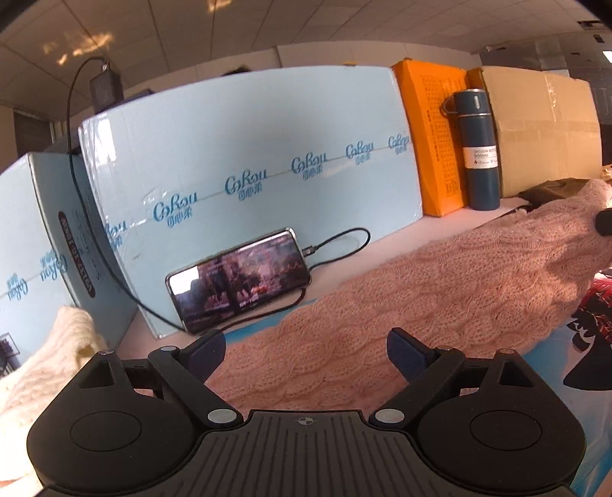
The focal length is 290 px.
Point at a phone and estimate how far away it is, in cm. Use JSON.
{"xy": [249, 275], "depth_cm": 31.8}
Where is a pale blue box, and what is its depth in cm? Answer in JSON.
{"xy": [202, 168], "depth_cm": 28.7}
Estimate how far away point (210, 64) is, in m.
3.118
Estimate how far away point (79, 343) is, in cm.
18.3
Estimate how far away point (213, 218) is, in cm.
30.4
